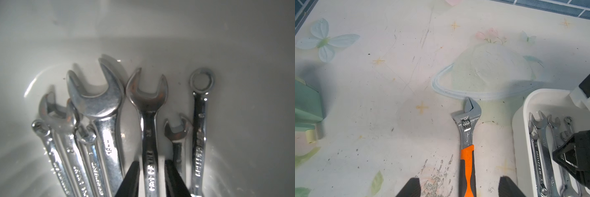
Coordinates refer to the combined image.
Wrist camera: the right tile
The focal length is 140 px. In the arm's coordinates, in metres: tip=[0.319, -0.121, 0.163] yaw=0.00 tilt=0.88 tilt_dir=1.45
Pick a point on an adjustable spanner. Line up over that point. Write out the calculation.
Adjustable spanner: pixel (467, 130)
Going straight down, the gripper lands at: (446, 168)
Gap right in the picture ≈ 0.035 m
Gap up in the picture ≈ 0.059 m
Picture right, in the arm's axes = (cos(yaw), sin(yaw)) = (cos(0.00), sin(0.00)) = (1.000, 0.000)
Picture up, in the arm's axes = (-sin(yaw), cos(yaw)) = (0.000, 1.000)
Move = gap right × picture right + gap up × picture up = 0.035 × (1.000, 0.000) + 0.059 × (0.000, 1.000) = (0.035, 0.059) m
Goal = tip + move = (0.319, -0.121) + (0.035, 0.059) = (0.354, -0.062) m
Distance to move = √(0.035² + 0.059²) = 0.069 m
Lined up already (within 0.02 m)? 0.069 ≥ 0.02, so no
